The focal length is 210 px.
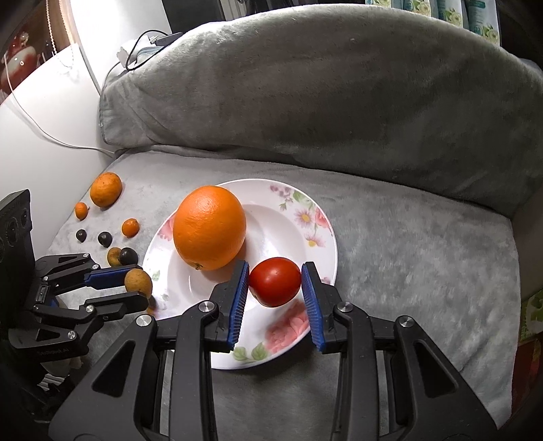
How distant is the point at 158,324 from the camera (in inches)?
2.71

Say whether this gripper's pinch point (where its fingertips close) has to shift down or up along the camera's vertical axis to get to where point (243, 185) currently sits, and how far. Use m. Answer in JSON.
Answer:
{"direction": "up", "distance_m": 0.066}

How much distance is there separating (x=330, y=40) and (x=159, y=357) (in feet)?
0.787

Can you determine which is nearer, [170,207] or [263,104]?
[263,104]

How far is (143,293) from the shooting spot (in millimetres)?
129

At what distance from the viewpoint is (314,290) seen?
9.3 cm

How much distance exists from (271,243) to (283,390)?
129 millimetres

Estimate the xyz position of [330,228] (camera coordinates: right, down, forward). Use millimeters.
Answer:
(45, 11, 159)

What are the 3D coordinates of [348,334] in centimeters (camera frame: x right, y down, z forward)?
(2.8, 4.5, 6.5)

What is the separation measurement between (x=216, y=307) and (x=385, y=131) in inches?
8.20

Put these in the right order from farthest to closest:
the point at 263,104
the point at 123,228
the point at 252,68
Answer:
the point at 123,228 → the point at 263,104 → the point at 252,68

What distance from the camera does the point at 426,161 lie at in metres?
0.173

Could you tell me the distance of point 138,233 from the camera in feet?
0.808

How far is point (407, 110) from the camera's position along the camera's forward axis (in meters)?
0.148

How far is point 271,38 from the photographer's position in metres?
0.146

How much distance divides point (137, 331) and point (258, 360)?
8.3 centimetres

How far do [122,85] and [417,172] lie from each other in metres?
0.524

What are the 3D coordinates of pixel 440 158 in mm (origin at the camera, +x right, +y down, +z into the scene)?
(175, -57, 160)

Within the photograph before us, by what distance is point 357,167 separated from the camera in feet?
0.736

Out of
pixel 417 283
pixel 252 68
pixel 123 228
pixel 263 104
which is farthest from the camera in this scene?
pixel 123 228

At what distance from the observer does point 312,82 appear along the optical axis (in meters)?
0.169

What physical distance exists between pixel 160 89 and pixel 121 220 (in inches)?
8.51

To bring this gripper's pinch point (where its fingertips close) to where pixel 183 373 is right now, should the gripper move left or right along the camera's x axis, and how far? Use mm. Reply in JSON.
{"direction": "left", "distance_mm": 27}

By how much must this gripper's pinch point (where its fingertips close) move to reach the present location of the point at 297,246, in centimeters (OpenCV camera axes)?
(2.0, -0.9, 4.7)

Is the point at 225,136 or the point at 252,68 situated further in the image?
the point at 225,136

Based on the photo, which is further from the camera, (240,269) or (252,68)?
(252,68)

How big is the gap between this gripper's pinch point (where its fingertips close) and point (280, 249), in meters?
0.057
